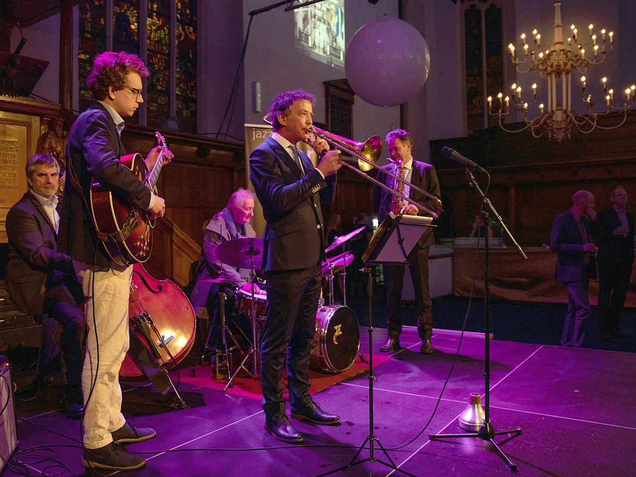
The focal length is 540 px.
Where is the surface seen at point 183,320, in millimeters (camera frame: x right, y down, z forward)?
(-951, 579, 3815)

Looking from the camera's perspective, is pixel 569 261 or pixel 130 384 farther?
pixel 569 261

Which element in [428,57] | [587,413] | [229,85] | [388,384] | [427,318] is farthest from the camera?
[229,85]

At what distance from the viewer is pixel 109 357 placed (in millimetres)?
2401

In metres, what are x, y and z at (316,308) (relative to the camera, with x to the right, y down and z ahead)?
(-0.01, 0.40, 3.10)

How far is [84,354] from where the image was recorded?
242 cm

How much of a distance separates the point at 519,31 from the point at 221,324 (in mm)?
14151

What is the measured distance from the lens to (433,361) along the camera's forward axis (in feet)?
14.7

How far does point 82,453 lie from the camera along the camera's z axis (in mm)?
2688

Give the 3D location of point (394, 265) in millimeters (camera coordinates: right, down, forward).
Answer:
(666, 239, 4786)

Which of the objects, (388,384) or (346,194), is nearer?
(388,384)

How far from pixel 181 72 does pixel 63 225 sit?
7692 millimetres

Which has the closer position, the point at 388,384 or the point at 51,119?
the point at 388,384

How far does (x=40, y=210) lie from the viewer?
3.50 meters

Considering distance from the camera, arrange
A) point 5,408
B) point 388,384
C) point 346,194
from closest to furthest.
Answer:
point 5,408 < point 388,384 < point 346,194

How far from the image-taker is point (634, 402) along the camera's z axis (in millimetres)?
3438

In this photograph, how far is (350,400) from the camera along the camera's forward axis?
11.6ft

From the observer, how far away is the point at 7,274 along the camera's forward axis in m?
3.57

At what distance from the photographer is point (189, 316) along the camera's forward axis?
3.85m

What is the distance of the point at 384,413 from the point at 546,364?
182cm

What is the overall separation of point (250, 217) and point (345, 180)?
24.0 feet

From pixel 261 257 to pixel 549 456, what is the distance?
2.24 metres

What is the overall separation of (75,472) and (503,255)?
8128mm
